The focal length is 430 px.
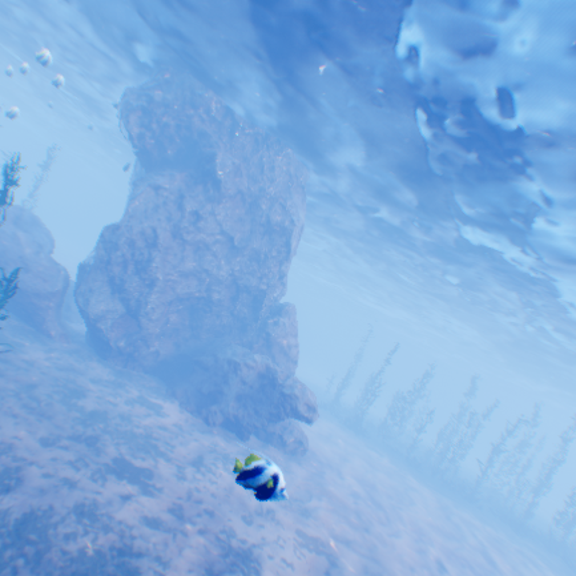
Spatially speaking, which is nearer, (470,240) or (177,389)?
(177,389)

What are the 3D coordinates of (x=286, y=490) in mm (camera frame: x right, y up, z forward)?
(-81, -6861, 14103)

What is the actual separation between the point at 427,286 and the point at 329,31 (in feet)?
83.3

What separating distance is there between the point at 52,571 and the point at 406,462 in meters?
28.5

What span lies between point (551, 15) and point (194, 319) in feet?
53.9

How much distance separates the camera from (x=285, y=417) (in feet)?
54.6

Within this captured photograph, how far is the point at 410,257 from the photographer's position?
2916 cm

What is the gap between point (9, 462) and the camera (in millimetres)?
8308

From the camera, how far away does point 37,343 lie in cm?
1528

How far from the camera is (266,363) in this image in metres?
18.0

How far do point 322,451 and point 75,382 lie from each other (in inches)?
509

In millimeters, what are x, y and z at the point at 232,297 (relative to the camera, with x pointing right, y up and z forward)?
(-2772, -490, 20562)

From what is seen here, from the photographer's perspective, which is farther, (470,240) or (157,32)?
(470,240)

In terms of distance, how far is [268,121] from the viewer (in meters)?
19.9

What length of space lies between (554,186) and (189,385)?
15.2 meters

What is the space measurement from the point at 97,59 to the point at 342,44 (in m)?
16.7

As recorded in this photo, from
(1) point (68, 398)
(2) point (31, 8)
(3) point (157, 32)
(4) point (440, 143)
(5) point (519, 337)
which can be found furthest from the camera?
(5) point (519, 337)

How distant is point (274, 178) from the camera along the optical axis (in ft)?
69.7

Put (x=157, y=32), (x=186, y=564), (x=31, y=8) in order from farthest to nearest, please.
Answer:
(x=31, y=8) → (x=157, y=32) → (x=186, y=564)

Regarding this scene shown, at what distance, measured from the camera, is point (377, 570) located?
11893 mm

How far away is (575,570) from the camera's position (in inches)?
955

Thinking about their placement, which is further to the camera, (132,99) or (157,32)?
(132,99)

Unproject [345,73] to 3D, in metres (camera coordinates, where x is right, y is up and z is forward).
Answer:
(1.73, 6.63, 13.69)
